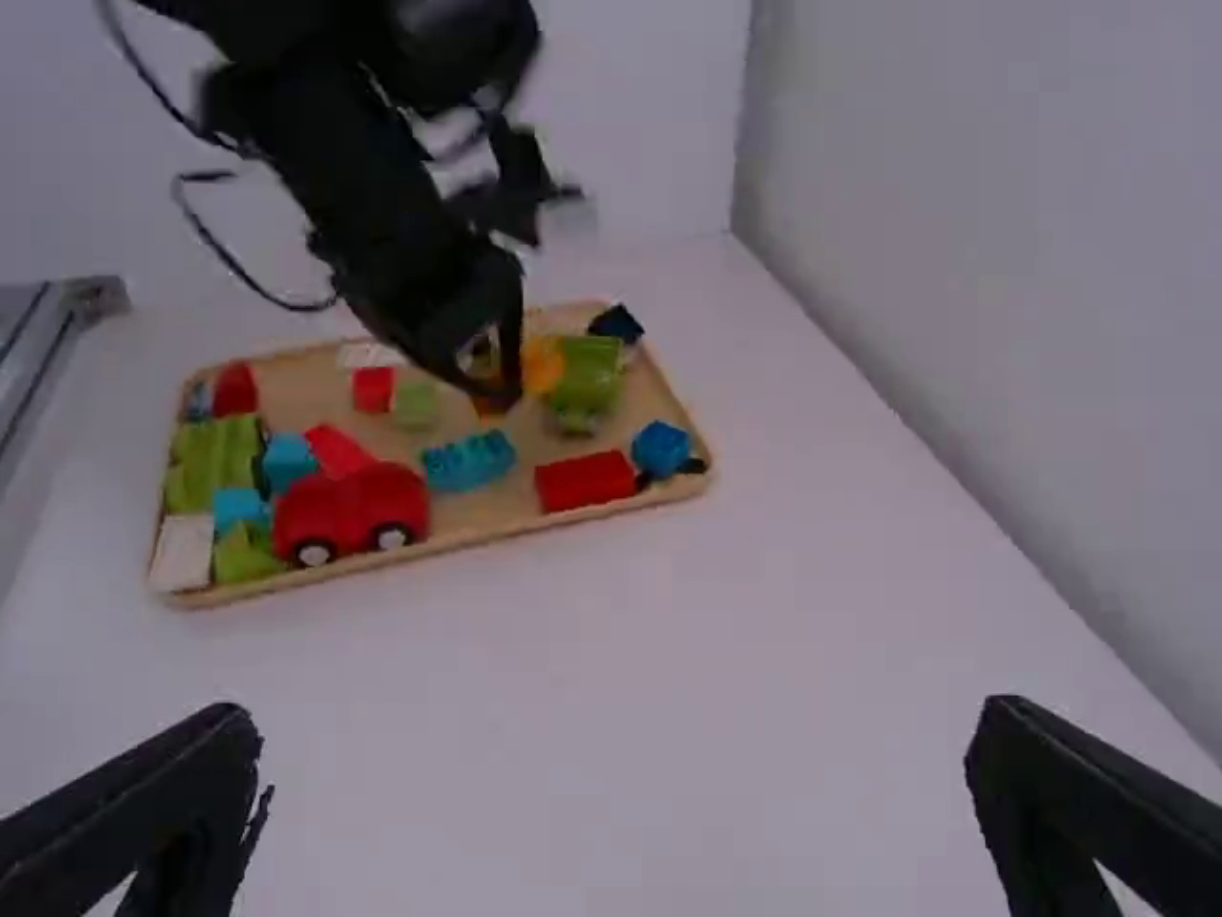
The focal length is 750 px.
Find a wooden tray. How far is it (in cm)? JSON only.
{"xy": [430, 543], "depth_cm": 47.6}
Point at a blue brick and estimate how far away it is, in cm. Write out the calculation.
Pixel: (659, 449)
Opposite edges: (640, 435), (683, 464)
Size in the image = √((683 − 640)² + (464 − 435)²) = 52 px
Real size ≈ 3.6 cm
Depth = focal length × real size / size in the image = 750 × 3.6 / 52 = 51.9 cm
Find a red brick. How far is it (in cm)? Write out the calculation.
Pixel: (583, 482)
Opposite edges: (539, 491), (634, 470)
Size in the image = √((634 − 539)² + (491 − 470)²) = 97 px
Real size ≈ 6.6 cm
Depth = focal length × real size / size in the image = 750 × 6.6 / 97 = 51.0 cm
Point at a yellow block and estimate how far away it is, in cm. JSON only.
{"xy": [539, 365], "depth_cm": 55.6}
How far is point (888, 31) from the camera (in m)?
0.56
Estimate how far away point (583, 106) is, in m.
0.72
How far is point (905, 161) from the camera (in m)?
0.56
